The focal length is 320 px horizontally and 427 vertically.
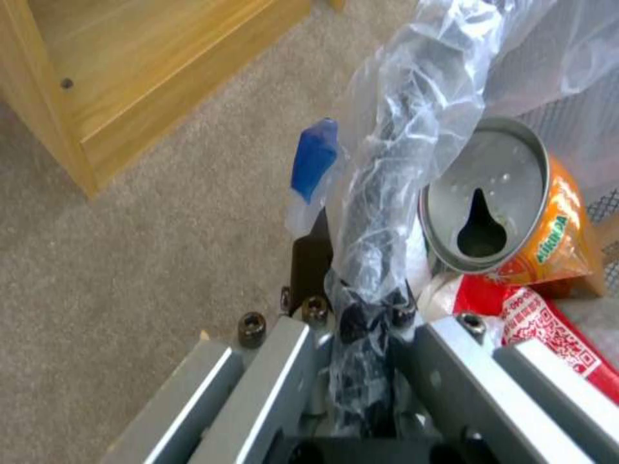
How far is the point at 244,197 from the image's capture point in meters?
0.55

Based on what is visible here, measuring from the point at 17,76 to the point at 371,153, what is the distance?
0.45 m

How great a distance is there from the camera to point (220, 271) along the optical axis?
19.16 inches

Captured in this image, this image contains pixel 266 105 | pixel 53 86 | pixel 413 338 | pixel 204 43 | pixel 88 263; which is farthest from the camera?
pixel 266 105

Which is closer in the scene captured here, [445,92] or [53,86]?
[445,92]

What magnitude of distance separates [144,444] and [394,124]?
0.10 metres

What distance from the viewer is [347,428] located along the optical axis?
9.3cm

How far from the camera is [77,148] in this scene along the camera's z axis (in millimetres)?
393

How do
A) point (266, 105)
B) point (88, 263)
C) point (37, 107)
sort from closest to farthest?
point (37, 107), point (88, 263), point (266, 105)

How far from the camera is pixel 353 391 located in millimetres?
96

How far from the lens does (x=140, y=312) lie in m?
0.43

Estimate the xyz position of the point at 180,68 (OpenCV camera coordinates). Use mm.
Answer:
(-195, -188, 478)

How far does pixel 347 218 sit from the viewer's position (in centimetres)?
11.2

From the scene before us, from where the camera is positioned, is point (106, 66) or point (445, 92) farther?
point (106, 66)

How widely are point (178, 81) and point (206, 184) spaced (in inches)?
4.98

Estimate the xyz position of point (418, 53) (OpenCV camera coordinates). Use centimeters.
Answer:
(4.0, -4.8, 11.2)

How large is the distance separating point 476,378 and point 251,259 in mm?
458

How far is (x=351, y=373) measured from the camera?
97mm

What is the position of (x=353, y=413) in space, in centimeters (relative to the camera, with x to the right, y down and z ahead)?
(1.4, 4.1, 9.5)

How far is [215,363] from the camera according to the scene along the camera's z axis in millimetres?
84

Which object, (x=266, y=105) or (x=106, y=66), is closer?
(x=106, y=66)

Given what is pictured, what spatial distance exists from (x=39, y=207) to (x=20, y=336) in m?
0.13
